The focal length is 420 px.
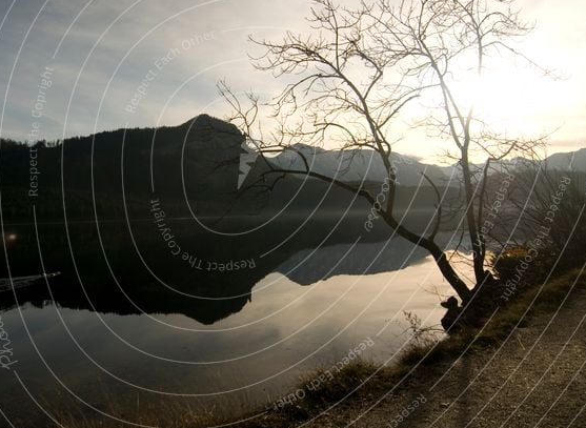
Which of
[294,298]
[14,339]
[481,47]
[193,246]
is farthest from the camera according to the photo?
[193,246]

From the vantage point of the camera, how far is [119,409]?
10.8 meters

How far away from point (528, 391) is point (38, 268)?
125 feet

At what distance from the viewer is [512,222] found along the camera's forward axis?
25.6 metres

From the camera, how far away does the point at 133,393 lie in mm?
11968

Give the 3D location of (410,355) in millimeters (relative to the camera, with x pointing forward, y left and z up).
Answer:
(9958, -2570, -3136)

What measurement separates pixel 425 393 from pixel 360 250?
43.5 metres

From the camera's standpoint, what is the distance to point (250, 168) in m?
10.4

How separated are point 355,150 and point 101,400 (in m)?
9.78

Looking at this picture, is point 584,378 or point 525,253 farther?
point 525,253

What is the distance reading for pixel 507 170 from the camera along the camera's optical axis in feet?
40.9

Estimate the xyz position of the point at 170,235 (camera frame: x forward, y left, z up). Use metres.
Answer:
(64.04, 18.96, -3.24)

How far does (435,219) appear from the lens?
1254 cm

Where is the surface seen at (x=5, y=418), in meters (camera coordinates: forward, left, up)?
(10.67, 7.52, -5.35)

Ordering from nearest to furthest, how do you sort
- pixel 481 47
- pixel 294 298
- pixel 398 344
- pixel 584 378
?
pixel 584 378
pixel 481 47
pixel 398 344
pixel 294 298

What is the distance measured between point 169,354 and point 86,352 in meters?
3.49

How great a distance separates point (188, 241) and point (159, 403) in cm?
4929

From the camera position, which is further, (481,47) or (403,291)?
(403,291)

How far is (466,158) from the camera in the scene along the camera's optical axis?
11845 millimetres

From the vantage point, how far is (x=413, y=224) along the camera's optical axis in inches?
3132

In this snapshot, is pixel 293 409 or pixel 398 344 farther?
pixel 398 344

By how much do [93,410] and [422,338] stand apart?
9040mm

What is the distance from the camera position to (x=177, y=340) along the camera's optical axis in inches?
681
